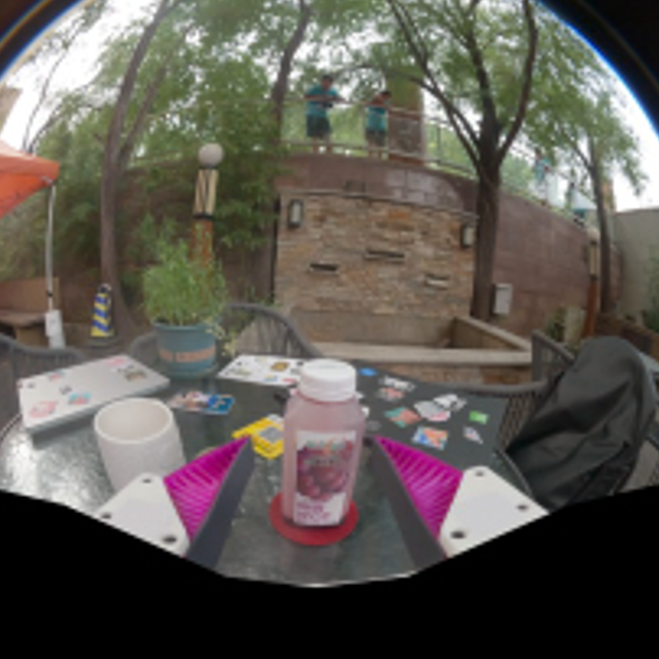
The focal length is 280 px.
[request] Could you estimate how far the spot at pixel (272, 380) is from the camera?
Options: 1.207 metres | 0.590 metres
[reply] 0.590 metres
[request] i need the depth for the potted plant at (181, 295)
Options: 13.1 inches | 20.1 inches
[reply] 20.1 inches
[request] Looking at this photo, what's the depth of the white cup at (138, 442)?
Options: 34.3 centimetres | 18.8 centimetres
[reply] 18.8 centimetres
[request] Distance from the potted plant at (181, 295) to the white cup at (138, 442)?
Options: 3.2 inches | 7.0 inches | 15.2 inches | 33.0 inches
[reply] 15.2 inches
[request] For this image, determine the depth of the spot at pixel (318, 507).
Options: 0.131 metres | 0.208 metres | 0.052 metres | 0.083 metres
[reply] 0.208 metres
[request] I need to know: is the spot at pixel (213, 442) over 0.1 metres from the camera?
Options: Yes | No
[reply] Yes
